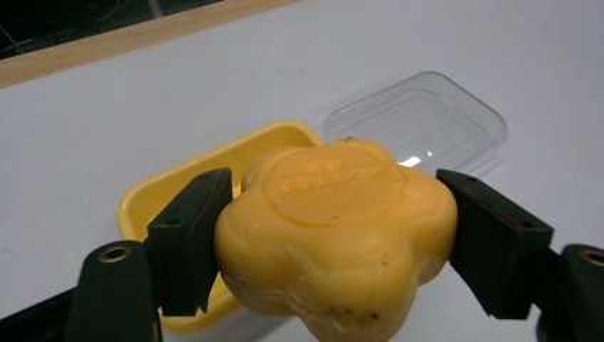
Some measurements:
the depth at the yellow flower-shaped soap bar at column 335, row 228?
Its depth is about 6.4 cm.
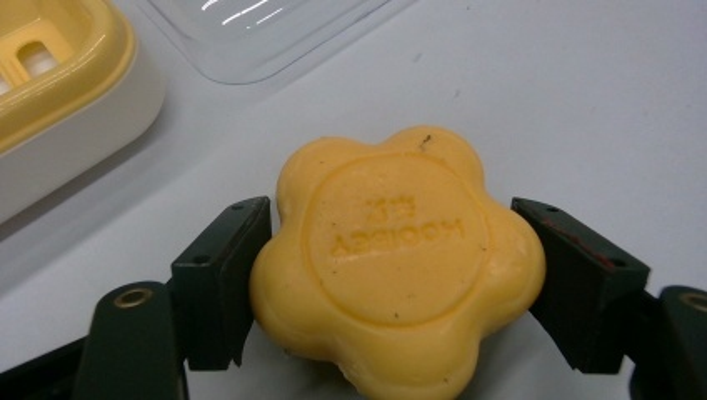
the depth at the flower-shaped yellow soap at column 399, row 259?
Its depth is about 6.5 cm.
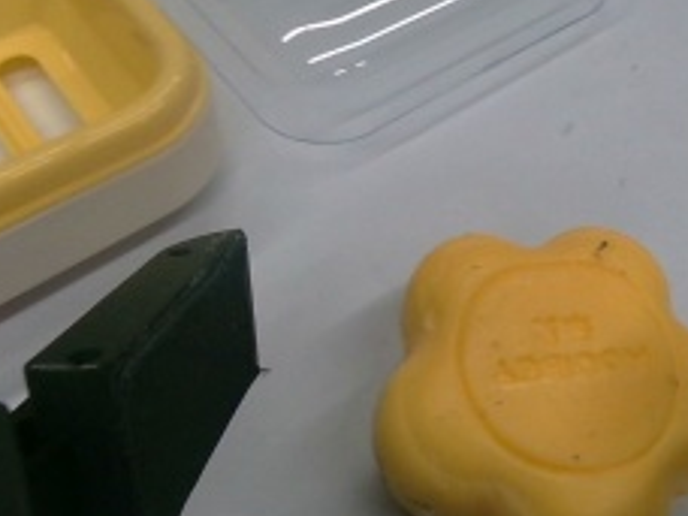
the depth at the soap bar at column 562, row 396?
Its depth is about 10.3 cm.
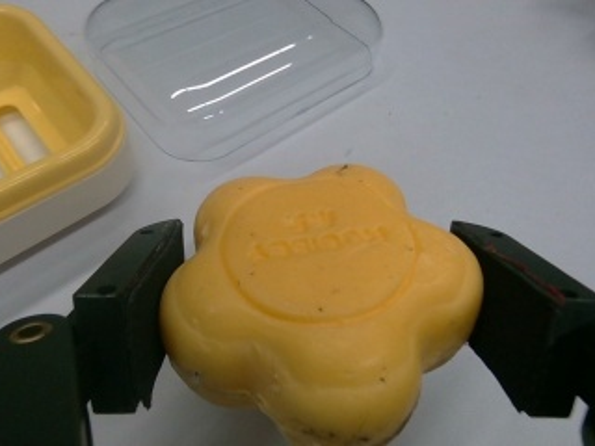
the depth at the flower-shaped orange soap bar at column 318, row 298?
Its depth is about 6.5 cm.
